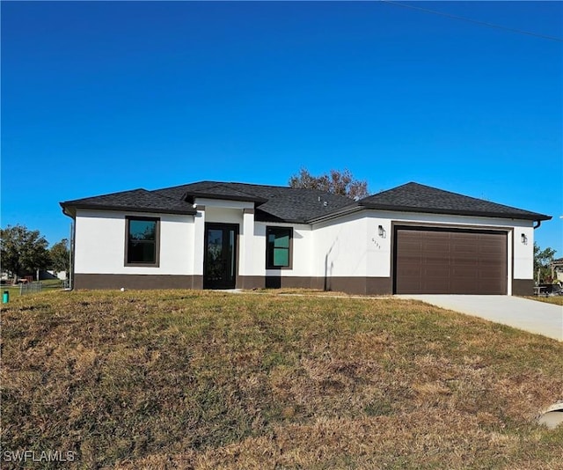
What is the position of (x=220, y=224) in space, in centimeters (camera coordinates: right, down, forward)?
(-230, -38, 1772)

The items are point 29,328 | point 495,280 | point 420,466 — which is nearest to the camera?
point 420,466

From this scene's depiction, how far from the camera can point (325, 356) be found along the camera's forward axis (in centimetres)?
728

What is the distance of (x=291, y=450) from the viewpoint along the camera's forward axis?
4812 mm

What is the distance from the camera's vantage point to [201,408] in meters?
5.54

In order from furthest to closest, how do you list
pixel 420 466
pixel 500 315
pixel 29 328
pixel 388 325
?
pixel 500 315
pixel 388 325
pixel 29 328
pixel 420 466

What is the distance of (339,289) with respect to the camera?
16.5 m

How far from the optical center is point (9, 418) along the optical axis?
5.13m

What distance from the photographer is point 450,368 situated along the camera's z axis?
7.20m

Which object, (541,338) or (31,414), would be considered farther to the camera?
(541,338)

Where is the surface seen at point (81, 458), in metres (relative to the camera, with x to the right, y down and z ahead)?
(-1.95, 2.18, 4.59)

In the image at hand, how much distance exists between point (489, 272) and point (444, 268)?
1742 mm

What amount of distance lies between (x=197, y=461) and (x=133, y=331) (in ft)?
11.9

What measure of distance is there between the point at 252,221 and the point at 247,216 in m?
0.28

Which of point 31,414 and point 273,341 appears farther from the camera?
point 273,341

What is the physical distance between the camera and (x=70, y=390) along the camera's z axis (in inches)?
224

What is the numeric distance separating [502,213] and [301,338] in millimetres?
10823

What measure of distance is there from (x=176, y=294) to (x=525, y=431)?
30.2 ft

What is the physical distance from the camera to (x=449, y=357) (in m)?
7.64

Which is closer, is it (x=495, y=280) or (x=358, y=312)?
(x=358, y=312)

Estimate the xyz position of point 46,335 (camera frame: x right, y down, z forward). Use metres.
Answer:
(-3.68, 1.58, 7.37)

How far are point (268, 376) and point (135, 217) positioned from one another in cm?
1116

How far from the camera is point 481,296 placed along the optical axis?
1526cm
